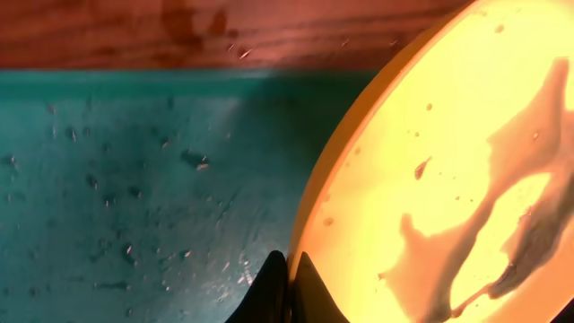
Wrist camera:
- How far above or below the gripper's pointing line does the yellow plate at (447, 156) sit in the in-hand camera? Give it in cm.
- up 2.6cm
- What's the forward offset of the yellow plate from the fingertips along the tool axis? Give it in cm.
- 2.8cm
- Left or right of the claw is the yellow plate?
- right
